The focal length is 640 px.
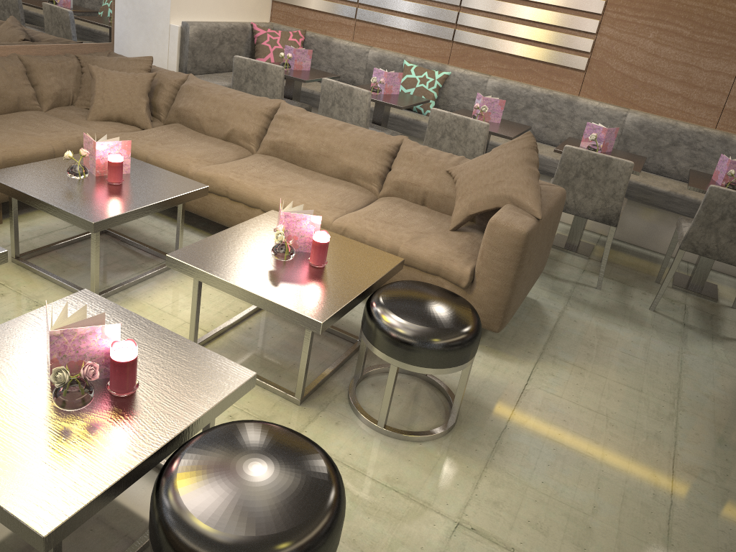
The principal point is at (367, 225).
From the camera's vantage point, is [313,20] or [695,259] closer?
[695,259]

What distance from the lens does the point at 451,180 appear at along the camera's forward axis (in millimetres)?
3145

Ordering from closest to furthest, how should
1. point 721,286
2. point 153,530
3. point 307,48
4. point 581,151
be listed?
1. point 153,530
2. point 581,151
3. point 721,286
4. point 307,48

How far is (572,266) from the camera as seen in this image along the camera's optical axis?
3.92 meters

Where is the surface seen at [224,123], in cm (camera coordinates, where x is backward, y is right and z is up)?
(-366, -83, 59)

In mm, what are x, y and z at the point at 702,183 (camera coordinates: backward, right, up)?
(-3678, 1937, 245)

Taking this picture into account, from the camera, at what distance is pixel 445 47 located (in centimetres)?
518

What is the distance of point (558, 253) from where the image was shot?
4.07 meters

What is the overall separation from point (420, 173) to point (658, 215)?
208 centimetres

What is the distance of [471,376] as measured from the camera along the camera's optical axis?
2.62 meters

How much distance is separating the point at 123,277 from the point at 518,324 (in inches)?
73.7

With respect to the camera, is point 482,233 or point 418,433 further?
point 482,233

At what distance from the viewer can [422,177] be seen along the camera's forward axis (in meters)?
3.19

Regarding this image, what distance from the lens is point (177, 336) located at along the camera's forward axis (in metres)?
1.82

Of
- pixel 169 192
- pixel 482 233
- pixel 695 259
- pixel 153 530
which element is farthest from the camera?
pixel 695 259

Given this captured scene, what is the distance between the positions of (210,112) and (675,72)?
322 cm

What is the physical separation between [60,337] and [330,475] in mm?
713

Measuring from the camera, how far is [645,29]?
14.8 feet

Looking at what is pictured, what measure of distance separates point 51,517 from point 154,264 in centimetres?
190

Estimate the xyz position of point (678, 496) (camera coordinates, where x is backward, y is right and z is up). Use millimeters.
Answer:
(-2178, 1066, -927)

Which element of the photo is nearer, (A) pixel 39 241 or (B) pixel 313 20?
(A) pixel 39 241

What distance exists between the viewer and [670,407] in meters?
2.67

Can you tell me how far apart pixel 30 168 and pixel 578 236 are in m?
3.16
